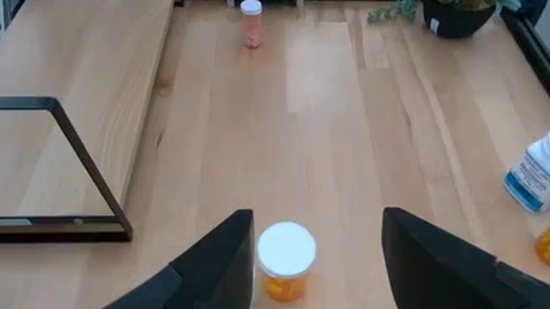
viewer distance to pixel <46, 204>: 0.374 m.
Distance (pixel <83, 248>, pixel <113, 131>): 0.117 m.
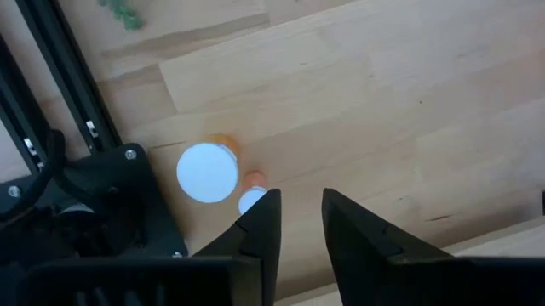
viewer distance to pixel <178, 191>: 0.277 m.
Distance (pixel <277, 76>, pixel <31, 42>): 0.215 m.
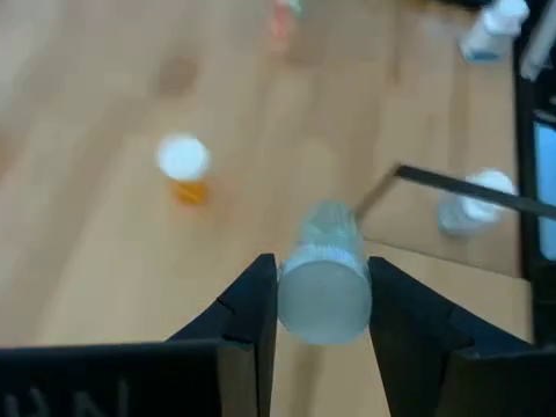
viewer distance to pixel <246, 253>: 0.392 m.
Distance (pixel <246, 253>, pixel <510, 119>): 0.408 m.
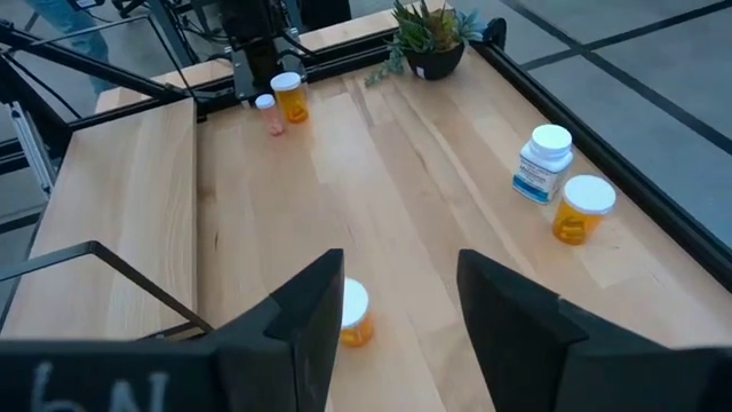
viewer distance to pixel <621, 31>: 2.204 m.
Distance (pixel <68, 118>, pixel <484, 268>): 0.795 m.
